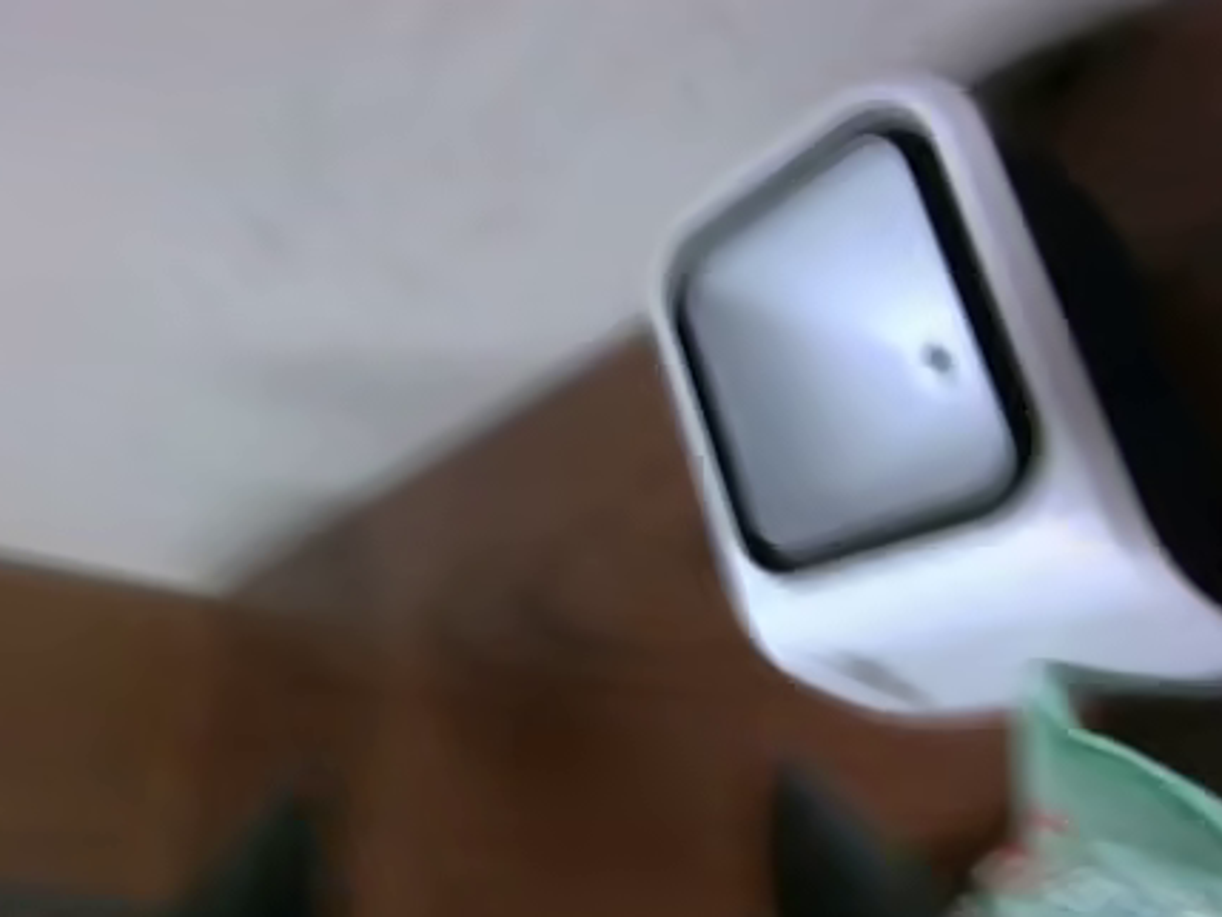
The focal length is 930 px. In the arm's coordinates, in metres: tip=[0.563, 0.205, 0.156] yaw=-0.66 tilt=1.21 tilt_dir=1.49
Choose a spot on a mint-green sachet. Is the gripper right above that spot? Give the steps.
Mint-green sachet: at (1149, 898)
Spot straight below the gripper: (1150, 910)
Gap right in the image: about 0.000 m
Gap up in the image: about 0.001 m
Image right, in the arm's axes = (cos(yaw), sin(yaw)) = (cos(-0.66), sin(-0.66)) = (0.790, -0.613)
Image up, in the arm's axes = (-sin(yaw), cos(yaw)) = (0.613, 0.790)
Move = gap right * image right + gap up * image up = 0.000 * (0.790, -0.613) + 0.001 * (0.613, 0.790) = (0.001, 0.001) m
New position = tip + move = (0.563, 0.205) + (0.001, 0.001) = (0.564, 0.206) m
Distance to move = sqrt(0.001^2 + 0.001^2) = 0.001 m
Lined up (within 0.02 m)? 0.001 < 0.02, so yes
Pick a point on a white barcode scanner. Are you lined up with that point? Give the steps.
White barcode scanner: at (878, 402)
Spot straight below the gripper: (1150, 910)
Gap right in the image: about 0.000 m
Gap up in the image: about 0.088 m
Image right, in the arm's axes = (cos(yaw), sin(yaw)) = (cos(-0.66), sin(-0.66)) = (0.790, -0.613)
Image up, in the arm's axes = (-sin(yaw), cos(yaw)) = (0.613, 0.790)
Move = gap right * image right + gap up * image up = 0.000 * (0.790, -0.613) + 0.088 * (0.613, 0.790) = (0.054, 0.070) m
New position = tip + move = (0.563, 0.205) + (0.054, 0.070) = (0.617, 0.275) m
Distance to move = sqrt(0.054^2 + 0.070^2) = 0.088 m
Lined up (within 0.02 m)? 0.088 >= 0.02, so no
